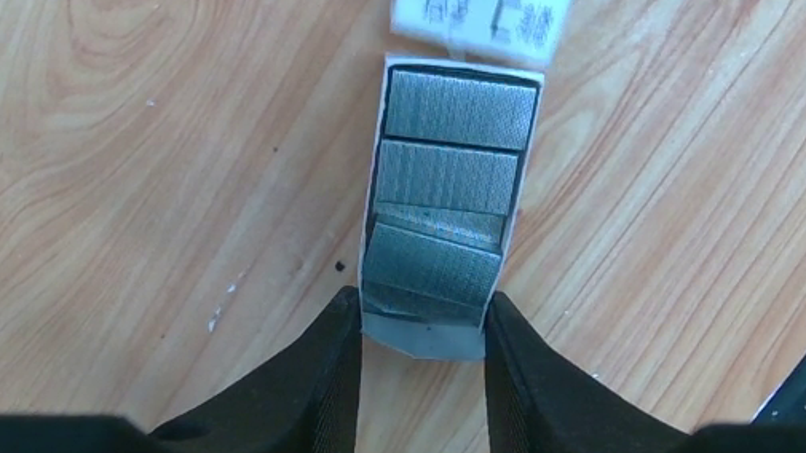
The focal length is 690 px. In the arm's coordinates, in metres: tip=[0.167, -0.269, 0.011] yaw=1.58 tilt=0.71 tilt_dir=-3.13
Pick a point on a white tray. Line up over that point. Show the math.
White tray: pixel (425, 340)
Spot straight below the gripper: (423, 301)
Offset right in the image ≈ 0.000 m
Offset up in the image ≈ -0.005 m
Image right, in the arm's axes = (cos(yaw), sin(yaw)) = (cos(1.58), sin(1.58)) = (-0.009, 1.000)
Image up, in the arm's axes = (-sin(yaw), cos(yaw)) = (-1.000, -0.009)
Move = offset right × image right + offset up × image up = 0.000 × (-0.009, 1.000) + (-0.005) × (-1.000, -0.009) = (0.005, 0.000) m
Target = tip + move = (0.167, -0.269) + (0.005, 0.000) = (0.172, -0.269) m
Length of the move = √(0.005² + 0.000²) = 0.005 m
Already lined up (within 0.02 m)? 0.005 < 0.02, so yes
